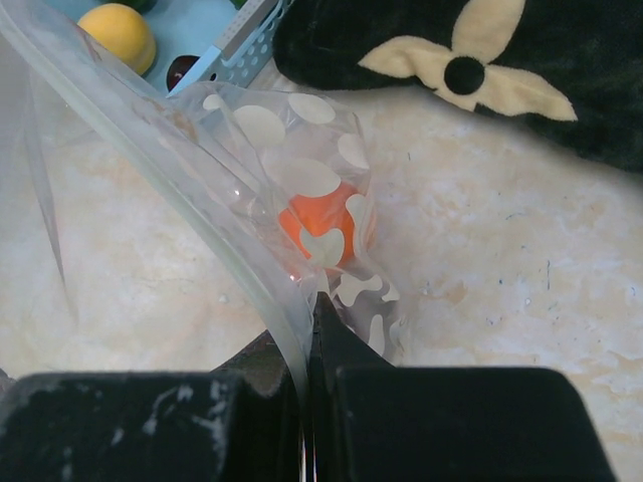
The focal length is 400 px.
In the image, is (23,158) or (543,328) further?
(23,158)

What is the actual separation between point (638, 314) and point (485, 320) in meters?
0.119

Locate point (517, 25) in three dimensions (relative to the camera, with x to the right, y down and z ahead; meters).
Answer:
(0.124, -0.138, 0.246)

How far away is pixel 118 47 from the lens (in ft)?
1.113

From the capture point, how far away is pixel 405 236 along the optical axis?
1.107 feet

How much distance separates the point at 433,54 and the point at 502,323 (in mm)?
217

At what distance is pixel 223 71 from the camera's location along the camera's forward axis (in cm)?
32.0

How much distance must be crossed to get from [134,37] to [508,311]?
0.398 metres

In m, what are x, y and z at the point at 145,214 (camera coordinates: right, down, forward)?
(-0.163, -0.028, 0.363)

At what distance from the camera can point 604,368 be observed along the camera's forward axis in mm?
304

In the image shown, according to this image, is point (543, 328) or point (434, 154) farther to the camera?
point (434, 154)

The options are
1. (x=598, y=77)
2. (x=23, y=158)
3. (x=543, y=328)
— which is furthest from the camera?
(x=23, y=158)

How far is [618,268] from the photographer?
0.317 m

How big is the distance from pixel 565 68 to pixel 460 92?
0.238 feet

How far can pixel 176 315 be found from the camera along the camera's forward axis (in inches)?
13.50

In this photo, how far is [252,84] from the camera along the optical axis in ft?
1.237

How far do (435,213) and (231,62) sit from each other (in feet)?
0.696

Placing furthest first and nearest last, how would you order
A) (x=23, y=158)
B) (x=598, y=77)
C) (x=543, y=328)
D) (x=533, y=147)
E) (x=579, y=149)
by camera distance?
(x=23, y=158) > (x=533, y=147) > (x=543, y=328) > (x=579, y=149) > (x=598, y=77)

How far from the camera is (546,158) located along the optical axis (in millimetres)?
339

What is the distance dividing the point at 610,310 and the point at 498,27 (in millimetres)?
234

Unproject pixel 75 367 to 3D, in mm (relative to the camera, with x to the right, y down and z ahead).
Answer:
(-216, 108, 343)

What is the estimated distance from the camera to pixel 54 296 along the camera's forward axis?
0.357 m
